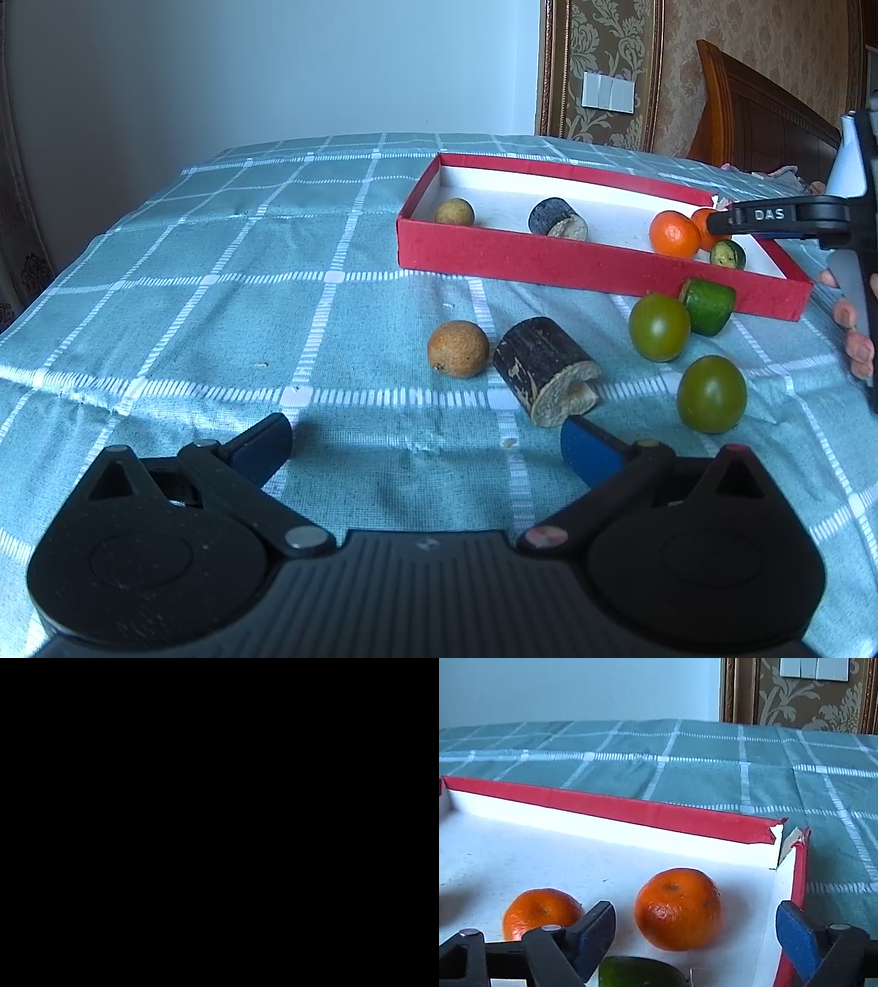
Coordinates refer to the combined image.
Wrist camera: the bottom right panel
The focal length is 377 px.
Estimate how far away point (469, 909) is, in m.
0.200
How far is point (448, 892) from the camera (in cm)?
21.1
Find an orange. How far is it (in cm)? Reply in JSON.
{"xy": [678, 908], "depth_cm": 17.4}
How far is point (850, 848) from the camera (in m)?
0.274
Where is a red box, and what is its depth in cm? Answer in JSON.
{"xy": [610, 803], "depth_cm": 26.4}
